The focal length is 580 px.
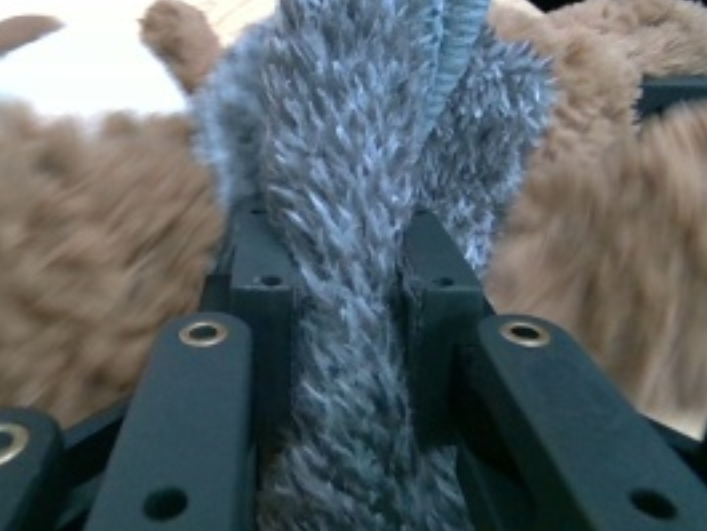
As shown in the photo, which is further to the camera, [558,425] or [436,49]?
[436,49]

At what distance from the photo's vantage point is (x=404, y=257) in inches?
3.65

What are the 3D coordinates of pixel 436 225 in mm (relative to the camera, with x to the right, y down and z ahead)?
(14, -7, 101)

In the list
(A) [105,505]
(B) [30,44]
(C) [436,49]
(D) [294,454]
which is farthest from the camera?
(B) [30,44]

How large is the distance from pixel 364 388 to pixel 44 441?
4.3 centimetres

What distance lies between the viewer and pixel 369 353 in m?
0.09

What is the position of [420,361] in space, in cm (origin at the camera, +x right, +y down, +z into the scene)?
(0.9, 1.4, 8.4)

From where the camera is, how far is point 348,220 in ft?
0.30

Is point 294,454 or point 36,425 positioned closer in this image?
point 36,425

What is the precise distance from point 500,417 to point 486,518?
0.01 metres

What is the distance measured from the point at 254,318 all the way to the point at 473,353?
0.03m

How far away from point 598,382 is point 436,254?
0.03 m

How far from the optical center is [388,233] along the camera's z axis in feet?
0.30

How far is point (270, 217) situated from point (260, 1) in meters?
0.28

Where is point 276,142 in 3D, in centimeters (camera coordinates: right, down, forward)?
(-1.3, -2.0, 9.4)

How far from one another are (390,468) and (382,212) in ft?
0.13

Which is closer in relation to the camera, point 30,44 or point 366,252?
point 366,252

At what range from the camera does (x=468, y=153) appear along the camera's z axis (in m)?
0.13

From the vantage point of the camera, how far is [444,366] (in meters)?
0.09

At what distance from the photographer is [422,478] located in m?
0.08

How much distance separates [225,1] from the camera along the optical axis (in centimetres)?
32.0

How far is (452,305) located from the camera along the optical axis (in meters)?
0.08

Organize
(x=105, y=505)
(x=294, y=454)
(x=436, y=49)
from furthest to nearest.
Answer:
(x=436, y=49) > (x=294, y=454) > (x=105, y=505)
